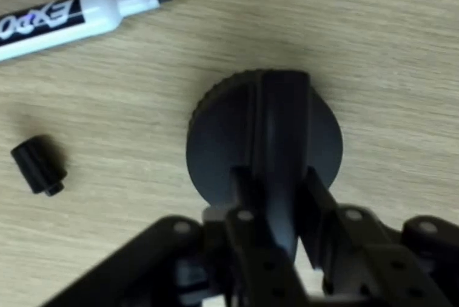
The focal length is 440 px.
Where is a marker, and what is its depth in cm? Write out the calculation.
Pixel: (2, 37)
Opposite edges: (30, 8), (41, 49)
Apparent span = √((41 − 30)² + (49 − 8)²) = 42 px
True span ≈ 1.6 cm
Depth = focal length × true span / apparent span = 440 × 1.6 / 42 = 16.8 cm
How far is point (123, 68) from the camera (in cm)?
19.9
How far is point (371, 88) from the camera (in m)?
0.200
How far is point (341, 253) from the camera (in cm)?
11.7
